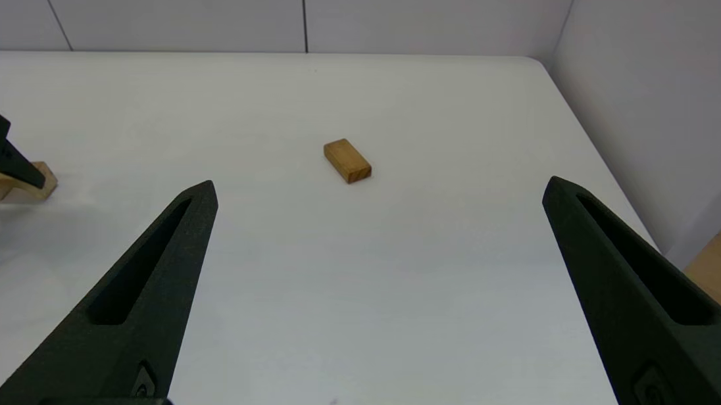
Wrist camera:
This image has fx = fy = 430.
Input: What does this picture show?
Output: A small wooden block sits on a white table between the two open dark jaws of a gripper.
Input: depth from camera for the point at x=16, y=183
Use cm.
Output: Roughly 38.0 centimeters.
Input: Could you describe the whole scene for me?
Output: Two dark gripper jaws reach in from the lower corners over a smooth white table, with a small brown wooden block lying between and beyond them. At the left edge, another dark tip touches a light wooden piece that is partly out of view. Pale grey panels stand behind the table and along its right side.
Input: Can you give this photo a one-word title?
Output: Workspace
